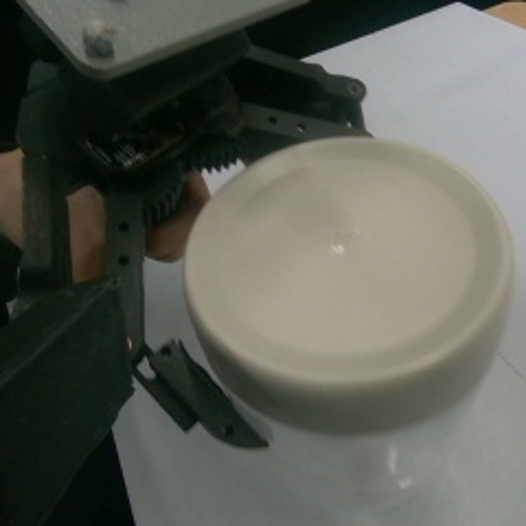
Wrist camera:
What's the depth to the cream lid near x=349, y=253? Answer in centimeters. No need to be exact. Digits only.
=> 11
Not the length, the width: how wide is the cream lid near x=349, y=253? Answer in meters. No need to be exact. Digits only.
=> 0.07
